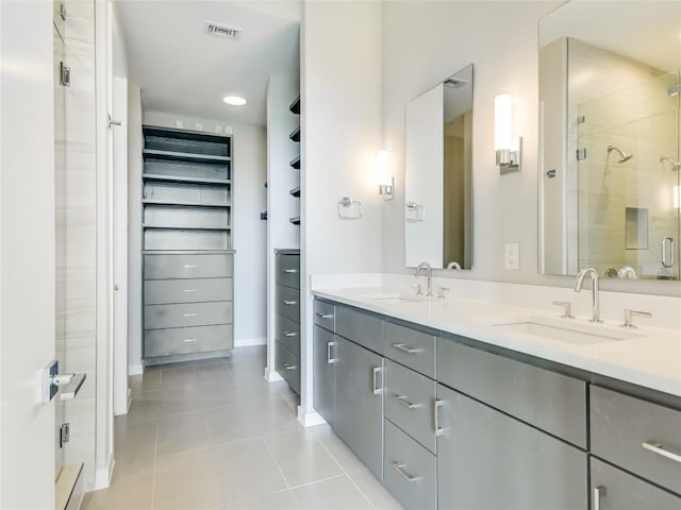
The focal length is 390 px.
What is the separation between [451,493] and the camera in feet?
4.37

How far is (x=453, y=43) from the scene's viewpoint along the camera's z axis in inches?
83.9

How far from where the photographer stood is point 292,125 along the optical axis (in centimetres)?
358

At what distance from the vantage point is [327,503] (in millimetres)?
1732

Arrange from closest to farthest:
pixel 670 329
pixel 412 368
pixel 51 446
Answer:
pixel 51 446, pixel 670 329, pixel 412 368

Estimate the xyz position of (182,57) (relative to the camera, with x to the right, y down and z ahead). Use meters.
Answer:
(-1.26, -1.57, 3.10)

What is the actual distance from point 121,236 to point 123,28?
4.71ft

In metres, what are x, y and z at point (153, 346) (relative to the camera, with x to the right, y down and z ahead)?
(-1.81, 0.89, 3.76)

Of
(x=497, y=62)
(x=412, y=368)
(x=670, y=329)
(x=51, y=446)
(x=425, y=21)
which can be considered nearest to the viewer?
(x=51, y=446)

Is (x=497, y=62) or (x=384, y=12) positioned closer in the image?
(x=497, y=62)

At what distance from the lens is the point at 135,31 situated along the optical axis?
2.72 m

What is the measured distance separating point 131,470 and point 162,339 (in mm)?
1912

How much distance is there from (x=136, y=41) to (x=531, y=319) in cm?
318

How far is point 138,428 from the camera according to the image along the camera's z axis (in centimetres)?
250

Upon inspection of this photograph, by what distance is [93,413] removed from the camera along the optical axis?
1.85 meters

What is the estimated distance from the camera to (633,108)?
1.33m

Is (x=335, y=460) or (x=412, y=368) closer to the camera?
(x=412, y=368)

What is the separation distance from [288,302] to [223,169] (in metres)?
2.39

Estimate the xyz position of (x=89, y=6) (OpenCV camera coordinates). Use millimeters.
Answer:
(-1178, -1168, 1829)

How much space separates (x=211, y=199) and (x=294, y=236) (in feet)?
5.26

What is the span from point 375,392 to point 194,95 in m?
3.40

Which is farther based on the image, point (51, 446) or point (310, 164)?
point (310, 164)

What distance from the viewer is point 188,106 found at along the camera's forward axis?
4.13 m
